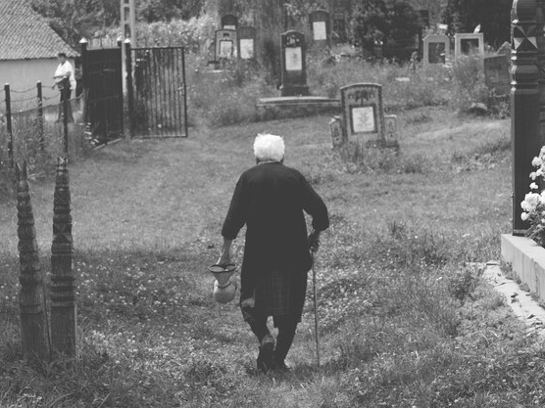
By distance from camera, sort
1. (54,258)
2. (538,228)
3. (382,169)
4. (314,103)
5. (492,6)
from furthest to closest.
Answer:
(492,6), (314,103), (382,169), (538,228), (54,258)

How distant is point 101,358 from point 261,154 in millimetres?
1855

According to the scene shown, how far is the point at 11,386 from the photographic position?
6432 mm

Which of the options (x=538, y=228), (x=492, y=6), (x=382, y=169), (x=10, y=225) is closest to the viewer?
(x=538, y=228)

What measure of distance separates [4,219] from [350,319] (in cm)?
659

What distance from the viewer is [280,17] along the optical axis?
3017 cm

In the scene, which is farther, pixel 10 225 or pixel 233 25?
pixel 233 25

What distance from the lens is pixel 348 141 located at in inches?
742

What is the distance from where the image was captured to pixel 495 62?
888 inches

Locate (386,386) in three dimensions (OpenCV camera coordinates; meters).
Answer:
(0.68, 1.10, 6.75)

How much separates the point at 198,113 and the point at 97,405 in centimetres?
2107

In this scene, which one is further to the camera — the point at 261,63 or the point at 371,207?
the point at 261,63

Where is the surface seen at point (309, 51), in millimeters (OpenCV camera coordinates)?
(1126, -4686, 34626)

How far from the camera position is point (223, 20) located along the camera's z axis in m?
39.1

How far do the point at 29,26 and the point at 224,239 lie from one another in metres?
32.8

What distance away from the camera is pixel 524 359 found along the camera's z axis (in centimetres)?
661

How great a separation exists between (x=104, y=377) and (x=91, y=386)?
5.1 inches

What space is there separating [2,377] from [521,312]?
11.5 ft

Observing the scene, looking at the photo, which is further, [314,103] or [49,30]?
[49,30]

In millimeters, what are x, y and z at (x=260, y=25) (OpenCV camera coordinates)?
(-328, -4769, 30203)

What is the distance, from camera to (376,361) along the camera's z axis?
7.27 m

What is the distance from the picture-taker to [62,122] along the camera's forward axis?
770 inches

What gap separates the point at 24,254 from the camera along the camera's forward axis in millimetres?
6698
